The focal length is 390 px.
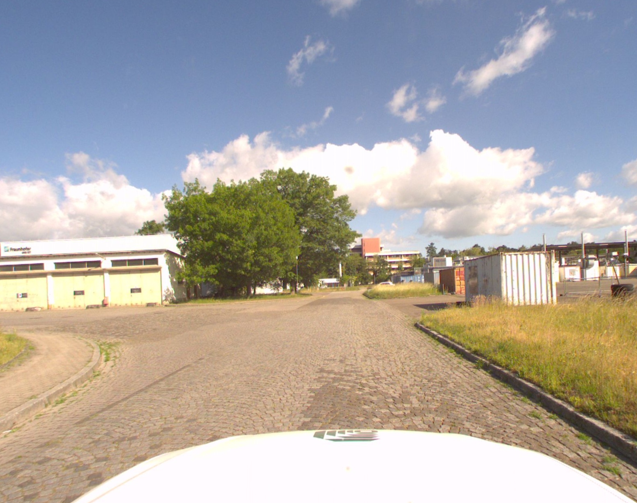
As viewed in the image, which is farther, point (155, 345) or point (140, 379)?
point (155, 345)

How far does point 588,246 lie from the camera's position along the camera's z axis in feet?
247

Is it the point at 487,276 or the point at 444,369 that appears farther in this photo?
the point at 487,276

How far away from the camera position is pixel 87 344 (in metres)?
12.1

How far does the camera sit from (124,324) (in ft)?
65.1

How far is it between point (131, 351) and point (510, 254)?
15403mm

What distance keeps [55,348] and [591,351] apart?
41.9ft

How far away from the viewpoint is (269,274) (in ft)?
142

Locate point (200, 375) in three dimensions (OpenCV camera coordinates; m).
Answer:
(-2.12, 2.21, 7.11)

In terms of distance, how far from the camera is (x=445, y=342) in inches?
384

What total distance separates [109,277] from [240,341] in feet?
117

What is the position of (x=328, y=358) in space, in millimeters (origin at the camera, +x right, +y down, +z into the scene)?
(203, 2163, 7938)

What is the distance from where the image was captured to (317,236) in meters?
53.7

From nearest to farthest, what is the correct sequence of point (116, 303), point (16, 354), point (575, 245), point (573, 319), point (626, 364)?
point (626, 364) < point (573, 319) < point (16, 354) < point (116, 303) < point (575, 245)

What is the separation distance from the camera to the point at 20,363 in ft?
29.2

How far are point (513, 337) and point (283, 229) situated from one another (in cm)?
3497

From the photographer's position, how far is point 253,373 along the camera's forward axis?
22.7 feet

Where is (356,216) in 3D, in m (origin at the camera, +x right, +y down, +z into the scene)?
(5.37, -4.68, 54.76)

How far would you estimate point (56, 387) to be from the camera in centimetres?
654

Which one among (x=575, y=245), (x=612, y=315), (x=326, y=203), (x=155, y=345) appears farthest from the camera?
(x=575, y=245)

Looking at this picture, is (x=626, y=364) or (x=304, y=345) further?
(x=304, y=345)

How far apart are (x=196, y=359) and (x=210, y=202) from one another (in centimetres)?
3401

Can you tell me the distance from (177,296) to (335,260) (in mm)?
22830
